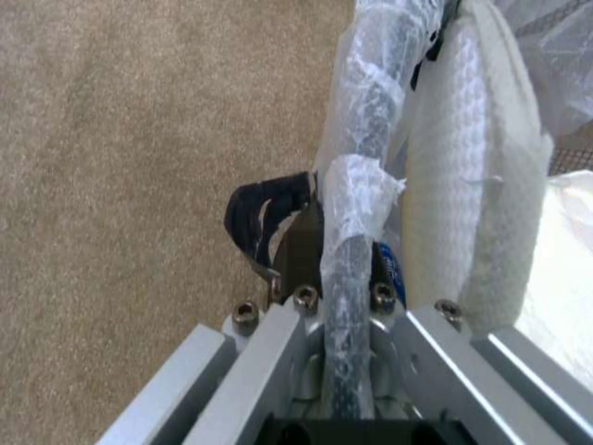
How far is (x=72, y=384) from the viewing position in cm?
27.5

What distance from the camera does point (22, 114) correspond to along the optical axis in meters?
0.32

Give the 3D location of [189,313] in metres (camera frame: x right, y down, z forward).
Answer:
(-0.114, 0.072, 0.326)

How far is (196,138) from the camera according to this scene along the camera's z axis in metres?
0.38

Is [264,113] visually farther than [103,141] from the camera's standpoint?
Yes

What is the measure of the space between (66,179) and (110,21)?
0.571 ft

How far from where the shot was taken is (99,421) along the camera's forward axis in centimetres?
27.5

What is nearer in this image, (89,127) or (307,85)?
(89,127)

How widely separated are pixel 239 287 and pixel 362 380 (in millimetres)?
274

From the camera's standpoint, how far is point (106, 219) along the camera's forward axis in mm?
322

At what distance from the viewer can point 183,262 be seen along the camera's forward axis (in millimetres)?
338

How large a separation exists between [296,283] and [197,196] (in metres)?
0.28

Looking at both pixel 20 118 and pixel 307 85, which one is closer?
pixel 20 118

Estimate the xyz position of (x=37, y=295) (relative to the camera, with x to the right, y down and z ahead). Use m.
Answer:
(-0.244, 0.051, 0.284)

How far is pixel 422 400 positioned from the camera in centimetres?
8.4

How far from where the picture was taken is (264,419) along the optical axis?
0.07m

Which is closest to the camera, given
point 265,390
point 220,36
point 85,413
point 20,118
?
point 265,390

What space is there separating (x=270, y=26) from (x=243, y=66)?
82 millimetres

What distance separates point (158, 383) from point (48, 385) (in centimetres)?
28.8

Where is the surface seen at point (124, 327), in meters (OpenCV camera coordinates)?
(-0.171, 0.078, 0.301)

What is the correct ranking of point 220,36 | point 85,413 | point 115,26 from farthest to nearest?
1. point 220,36
2. point 115,26
3. point 85,413

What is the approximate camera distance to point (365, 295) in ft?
0.32

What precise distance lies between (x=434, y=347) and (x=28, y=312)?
1.149 ft
